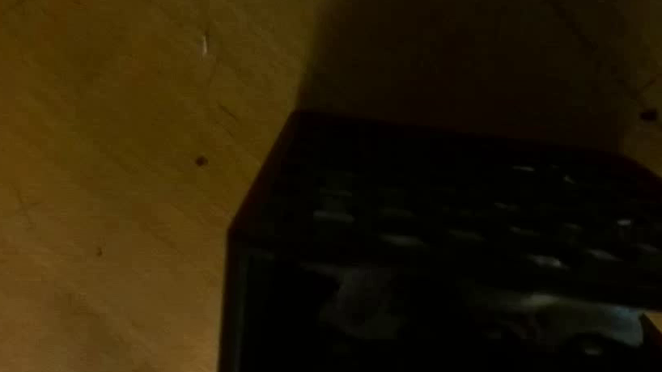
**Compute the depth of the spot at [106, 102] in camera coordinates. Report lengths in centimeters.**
I'd estimate 24.4 cm.

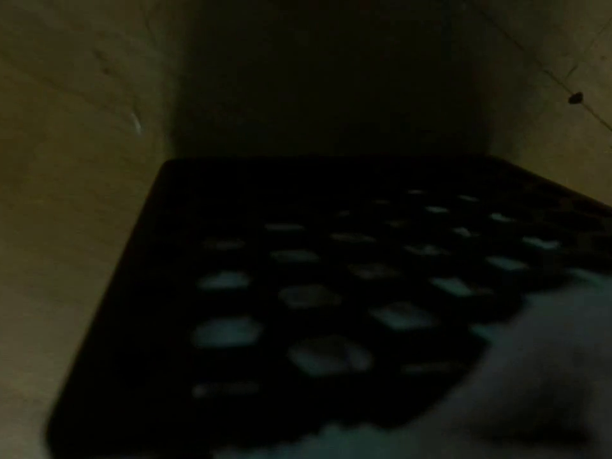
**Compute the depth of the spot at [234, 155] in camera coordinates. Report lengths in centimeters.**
I'd estimate 17.9 cm.

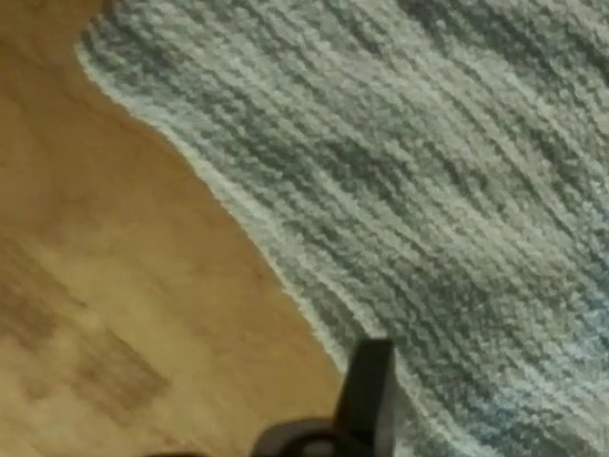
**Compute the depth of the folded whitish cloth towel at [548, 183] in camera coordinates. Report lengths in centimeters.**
I'd estimate 19.5 cm.

